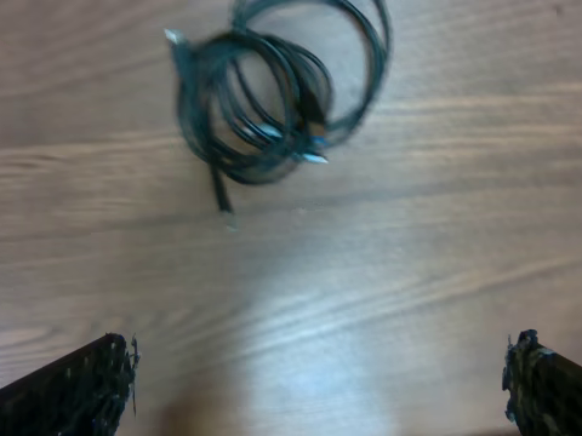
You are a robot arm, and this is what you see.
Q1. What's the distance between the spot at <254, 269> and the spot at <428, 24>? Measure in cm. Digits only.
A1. 25.5

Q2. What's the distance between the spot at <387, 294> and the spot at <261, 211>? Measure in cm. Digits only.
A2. 14.4

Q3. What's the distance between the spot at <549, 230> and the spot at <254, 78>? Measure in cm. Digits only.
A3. 30.3

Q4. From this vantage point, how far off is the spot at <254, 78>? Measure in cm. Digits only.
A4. 32.1

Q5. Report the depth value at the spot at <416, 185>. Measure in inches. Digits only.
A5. 13.5

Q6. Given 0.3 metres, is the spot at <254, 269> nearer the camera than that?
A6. no

